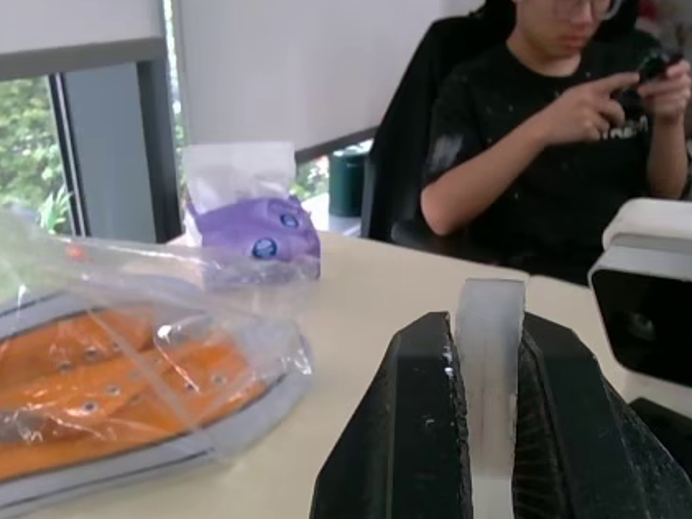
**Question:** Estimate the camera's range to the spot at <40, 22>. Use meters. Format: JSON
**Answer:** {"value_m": 0.84}

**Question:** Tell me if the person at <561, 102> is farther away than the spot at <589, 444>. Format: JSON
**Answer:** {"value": true}

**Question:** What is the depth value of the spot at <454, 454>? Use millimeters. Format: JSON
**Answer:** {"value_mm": 63}

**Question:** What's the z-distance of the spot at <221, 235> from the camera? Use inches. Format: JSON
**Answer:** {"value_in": 24}

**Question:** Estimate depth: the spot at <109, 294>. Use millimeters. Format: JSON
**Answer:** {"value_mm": 416}

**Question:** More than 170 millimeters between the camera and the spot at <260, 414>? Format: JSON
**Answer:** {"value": true}

